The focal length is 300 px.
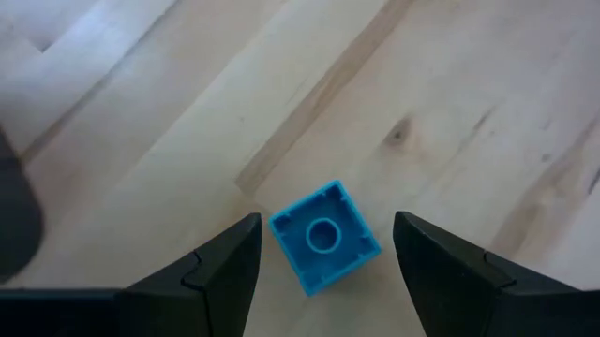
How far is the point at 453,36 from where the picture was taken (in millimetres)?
155

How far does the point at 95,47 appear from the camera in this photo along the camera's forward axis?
0.160m

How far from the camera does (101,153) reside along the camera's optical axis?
14.7 cm

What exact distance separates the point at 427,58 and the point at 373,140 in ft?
0.174

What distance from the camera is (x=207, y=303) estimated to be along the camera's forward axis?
0.060m

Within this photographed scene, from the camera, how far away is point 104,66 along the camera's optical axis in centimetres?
15.7

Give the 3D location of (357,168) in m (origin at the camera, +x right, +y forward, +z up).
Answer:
(0.025, 0.140, 0.001)

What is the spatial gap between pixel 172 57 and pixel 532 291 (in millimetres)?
170

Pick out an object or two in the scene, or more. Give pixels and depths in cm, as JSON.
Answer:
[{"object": "blue brick", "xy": [324, 237], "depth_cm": 12.1}]

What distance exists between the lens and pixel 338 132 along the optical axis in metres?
0.145

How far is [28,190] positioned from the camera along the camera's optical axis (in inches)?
5.66

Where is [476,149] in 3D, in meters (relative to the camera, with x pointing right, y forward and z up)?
(0.081, 0.141, 0.010)

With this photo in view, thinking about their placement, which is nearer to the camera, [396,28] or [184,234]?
[184,234]

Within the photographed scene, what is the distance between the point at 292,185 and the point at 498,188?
0.306 feet

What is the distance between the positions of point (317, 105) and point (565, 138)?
0.385 ft

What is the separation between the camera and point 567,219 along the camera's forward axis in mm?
132
